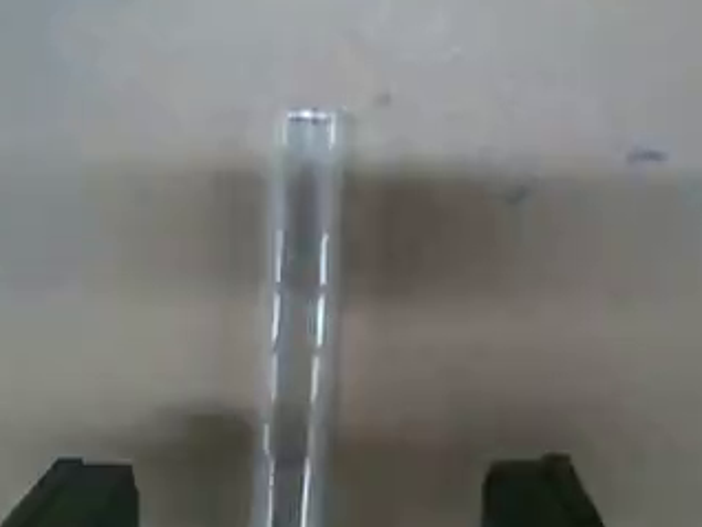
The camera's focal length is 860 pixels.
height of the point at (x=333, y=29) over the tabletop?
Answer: 0.0 cm.
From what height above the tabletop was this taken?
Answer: 19.8 cm.
